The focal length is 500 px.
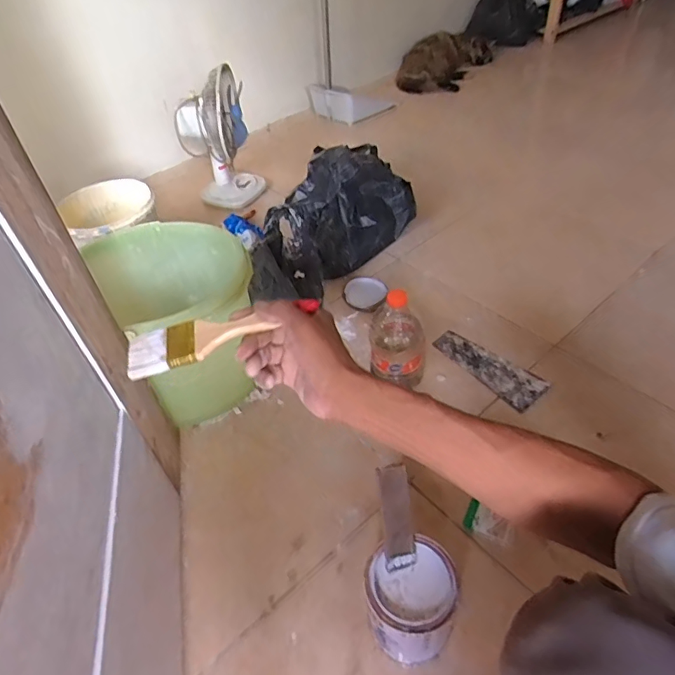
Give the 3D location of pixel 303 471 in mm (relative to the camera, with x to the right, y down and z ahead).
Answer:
(-54, 212, 795)

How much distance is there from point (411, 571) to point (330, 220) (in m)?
0.795

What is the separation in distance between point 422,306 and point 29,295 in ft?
2.419

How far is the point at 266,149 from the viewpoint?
180.8 cm

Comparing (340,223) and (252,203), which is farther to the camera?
(252,203)

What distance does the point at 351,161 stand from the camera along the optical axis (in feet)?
3.746

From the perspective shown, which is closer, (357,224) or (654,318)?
(654,318)

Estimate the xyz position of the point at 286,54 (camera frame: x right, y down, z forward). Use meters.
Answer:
(-0.180, -1.006, 1.763)

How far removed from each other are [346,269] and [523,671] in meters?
0.934

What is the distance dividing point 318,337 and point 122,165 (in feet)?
5.176

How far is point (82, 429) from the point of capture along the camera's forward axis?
0.486 metres

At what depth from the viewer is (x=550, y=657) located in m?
0.261

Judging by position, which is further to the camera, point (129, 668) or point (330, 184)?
point (330, 184)

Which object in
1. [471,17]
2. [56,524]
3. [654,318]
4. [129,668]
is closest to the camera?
[56,524]

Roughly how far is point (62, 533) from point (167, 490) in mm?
318

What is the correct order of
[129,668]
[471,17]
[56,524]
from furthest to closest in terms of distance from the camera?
1. [471,17]
2. [129,668]
3. [56,524]

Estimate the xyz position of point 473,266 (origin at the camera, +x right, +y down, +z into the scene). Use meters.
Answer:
(0.376, -0.196, 1.386)

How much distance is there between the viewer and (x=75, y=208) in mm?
1152

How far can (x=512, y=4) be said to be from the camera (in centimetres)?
226.1

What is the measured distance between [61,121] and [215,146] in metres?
0.658

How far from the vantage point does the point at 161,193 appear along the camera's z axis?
1.494 m

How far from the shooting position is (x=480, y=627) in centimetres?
63.5

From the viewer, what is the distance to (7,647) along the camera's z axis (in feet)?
1.028
